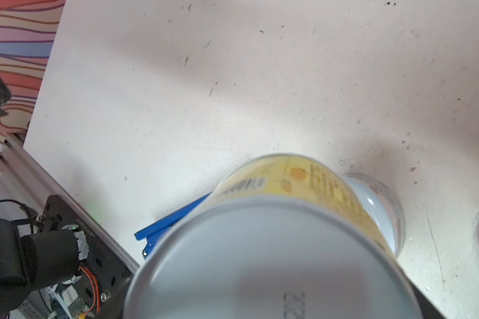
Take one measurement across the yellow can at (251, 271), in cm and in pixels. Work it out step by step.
True size: about 6.3 cm
Edges: (138, 271), (402, 271)
Size in pixels = 402 - 138 = 264 px
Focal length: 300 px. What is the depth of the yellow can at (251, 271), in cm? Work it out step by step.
Depth = focal length * true size / size in pixels = 300 * 6.3 / 264 = 7.2 cm
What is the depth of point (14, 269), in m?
0.31
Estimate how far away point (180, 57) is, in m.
0.37
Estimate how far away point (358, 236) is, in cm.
6.9
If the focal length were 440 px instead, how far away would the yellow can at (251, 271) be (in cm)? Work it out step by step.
Depth = focal length * true size / size in pixels = 440 * 6.3 / 264 = 10.5 cm
